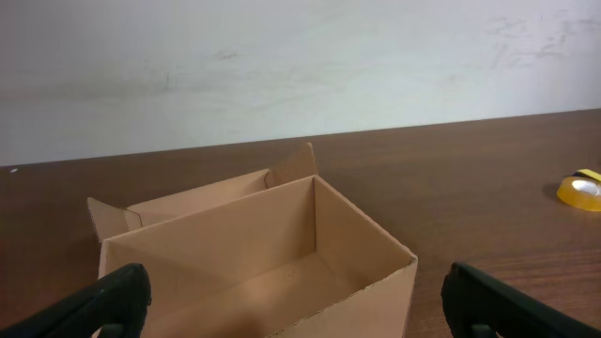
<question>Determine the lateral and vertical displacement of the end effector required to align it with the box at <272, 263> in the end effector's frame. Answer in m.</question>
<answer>left by 0.031, then down by 0.162</answer>
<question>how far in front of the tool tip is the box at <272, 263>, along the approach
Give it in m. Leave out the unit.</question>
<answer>0.179</answer>
